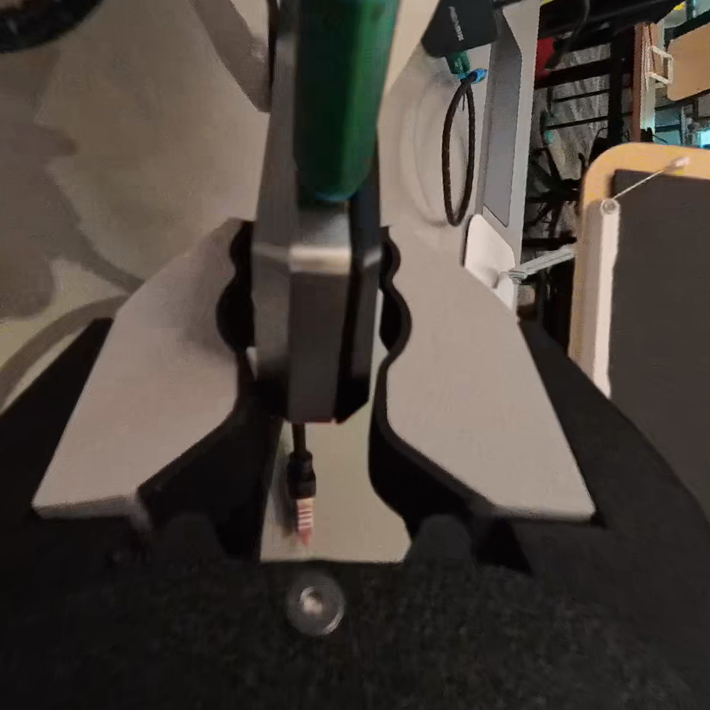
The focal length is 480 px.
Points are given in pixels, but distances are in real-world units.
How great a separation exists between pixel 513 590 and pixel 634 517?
0.022 m

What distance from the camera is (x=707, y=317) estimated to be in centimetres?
41.7

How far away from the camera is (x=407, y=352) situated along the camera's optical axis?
88 mm

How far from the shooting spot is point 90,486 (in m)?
0.065

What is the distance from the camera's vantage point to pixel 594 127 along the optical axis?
470.4 centimetres

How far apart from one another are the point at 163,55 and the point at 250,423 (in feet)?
0.653

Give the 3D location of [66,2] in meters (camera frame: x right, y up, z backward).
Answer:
(-0.043, 0.052, -0.060)

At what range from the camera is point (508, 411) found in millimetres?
80

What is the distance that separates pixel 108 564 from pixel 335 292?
4.3cm

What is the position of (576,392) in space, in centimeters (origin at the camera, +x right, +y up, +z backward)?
(3.5, -0.5, -8.4)

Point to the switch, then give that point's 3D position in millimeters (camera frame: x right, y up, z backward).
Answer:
[305,316], at (-8, 7, -71)

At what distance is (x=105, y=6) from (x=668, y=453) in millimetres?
470

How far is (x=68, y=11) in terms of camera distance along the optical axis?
61 mm

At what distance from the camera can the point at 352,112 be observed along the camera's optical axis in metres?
0.054

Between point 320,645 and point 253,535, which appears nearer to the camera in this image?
point 320,645

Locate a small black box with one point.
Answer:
[461,42]

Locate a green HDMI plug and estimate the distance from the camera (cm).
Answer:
(342, 91), 5.2 cm

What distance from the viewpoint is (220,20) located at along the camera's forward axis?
9.2 cm
